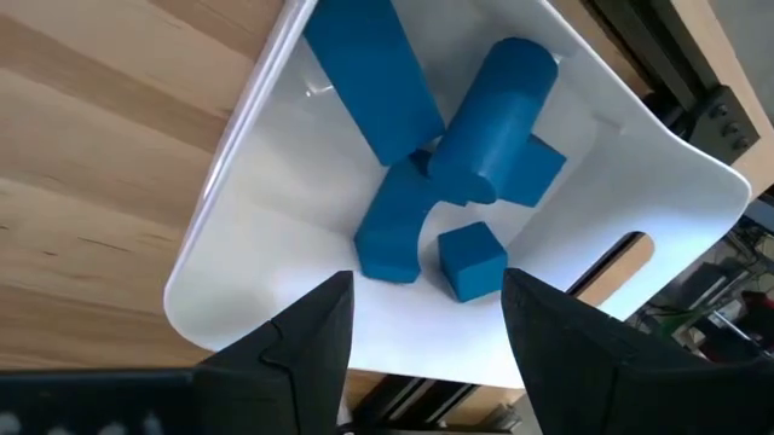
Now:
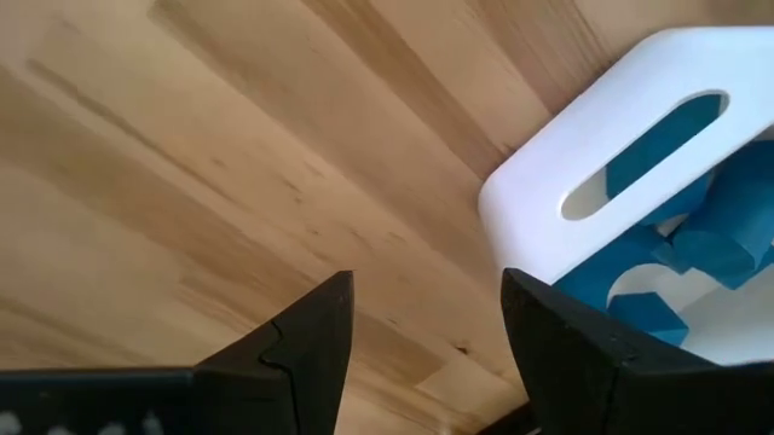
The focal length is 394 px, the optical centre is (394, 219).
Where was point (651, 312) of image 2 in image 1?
[477, 244]
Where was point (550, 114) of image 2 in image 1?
[253, 61]
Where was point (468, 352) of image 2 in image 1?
hidden
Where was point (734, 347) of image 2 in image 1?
[563, 259]
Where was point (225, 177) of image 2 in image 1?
out of view
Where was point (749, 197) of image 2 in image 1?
[486, 109]
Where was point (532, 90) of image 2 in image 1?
[218, 37]
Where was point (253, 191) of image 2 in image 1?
out of view
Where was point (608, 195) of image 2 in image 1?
[367, 136]
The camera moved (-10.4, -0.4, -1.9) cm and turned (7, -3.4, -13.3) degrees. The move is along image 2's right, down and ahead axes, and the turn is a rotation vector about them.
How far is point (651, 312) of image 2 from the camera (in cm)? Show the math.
Match in image 1: (477, 244)
Lens distortion: small
Corrected for the turn = (477, 244) rotated by (-7, 3.4, 13.3) degrees = (489, 315)
Parallax in x = 489 − 651 = -162 px
Pixels from centre = 489 − 394 = 95 px
Depth = (focal length × move right − pixels from centre × move ahead) ÷ parallax = (394 × (-10.4) − 95 × (-1.9)) ÷ (-162) = (-4097.6 − (-180.5)) ÷ (-162) = -3917.1 ÷ (-162) = 24.2 cm
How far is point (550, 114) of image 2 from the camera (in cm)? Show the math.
Match in image 1: (253, 61)
Lens distortion: small
Corrected for the turn = (253, 61) rotated by (-7, 3.4, 13.3) degrees = (316, 93)
Parallax in x = 316 − 550 = -234 px
Pixels from centre = 316 − 394 = -78 px
Depth = (focal length × move right − pixels from centre × move ahead) ÷ parallax = (394 × (-10.4) − (-78) × (-1.9)) ÷ (-234) = (-4097.6 − 148.2) ÷ (-234) = -4245.8 ÷ (-234) = 18.1 cm
